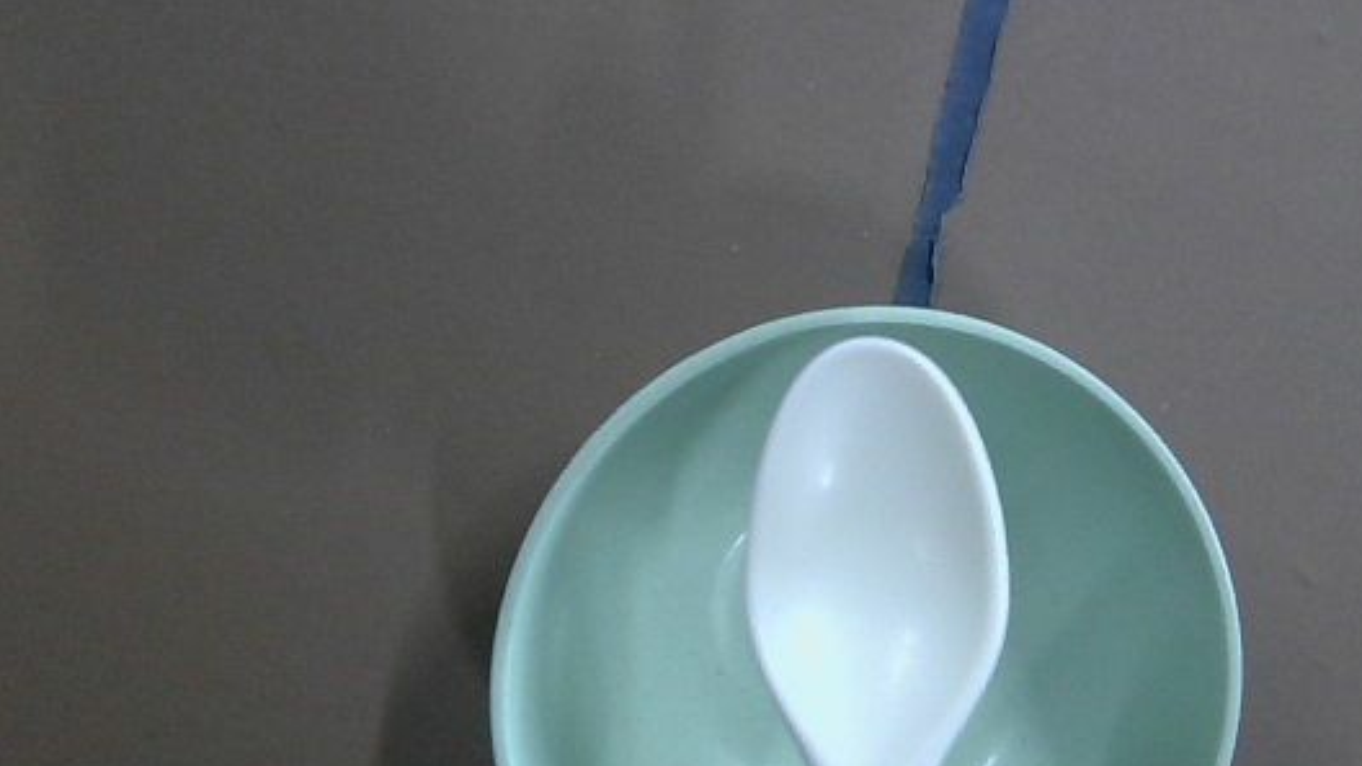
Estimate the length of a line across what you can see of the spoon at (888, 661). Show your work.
Actual size ≈ 3.4 cm
Edge pixels: (759, 661), (996, 661)
Size in the image = 996 − 759 = 237 px
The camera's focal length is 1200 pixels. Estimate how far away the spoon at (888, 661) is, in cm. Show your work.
Distance = focal length × actual size ÷ size in the image = 1200 × 3.4 ÷ 237 = 17.2 cm
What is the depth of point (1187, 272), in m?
0.28
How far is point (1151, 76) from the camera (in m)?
0.27
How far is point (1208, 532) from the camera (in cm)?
21.9
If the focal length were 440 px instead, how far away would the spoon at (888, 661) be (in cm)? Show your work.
Distance = focal length × actual size ÷ size in the image = 440 × 3.4 ÷ 237 = 6.3 cm
